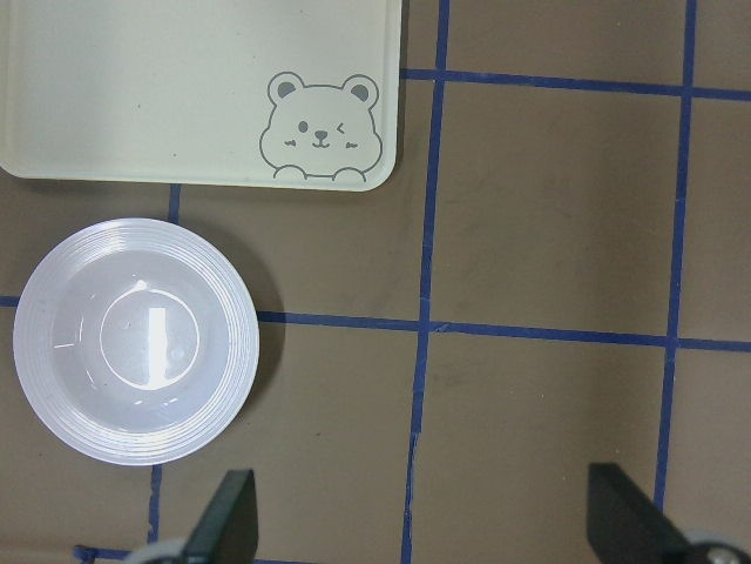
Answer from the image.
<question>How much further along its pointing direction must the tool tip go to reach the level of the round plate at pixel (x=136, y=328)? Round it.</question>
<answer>Around 36 cm forward.</answer>
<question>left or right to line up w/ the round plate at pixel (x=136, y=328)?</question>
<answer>Left, I think.</answer>
